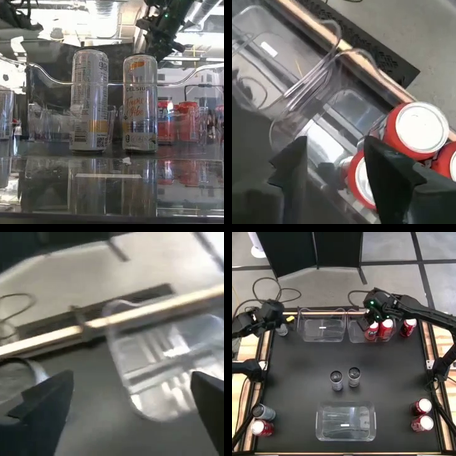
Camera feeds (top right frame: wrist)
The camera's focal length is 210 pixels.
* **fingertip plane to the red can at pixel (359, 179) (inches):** 3
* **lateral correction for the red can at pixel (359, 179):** right
